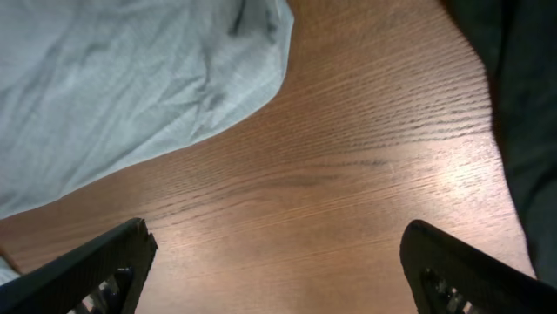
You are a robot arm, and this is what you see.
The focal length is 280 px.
Along the image's vertical axis, the dark garment at 507,26 is displaced from the cloth at 136,74 in this direction: up.
To reach the cloth at 136,74, the dark garment at 507,26 would have to move horizontally in the image, toward the left.
